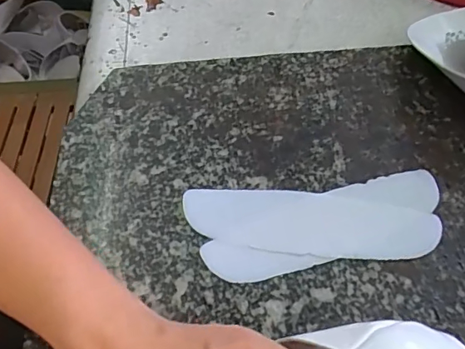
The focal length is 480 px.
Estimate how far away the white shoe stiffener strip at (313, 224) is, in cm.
30.6
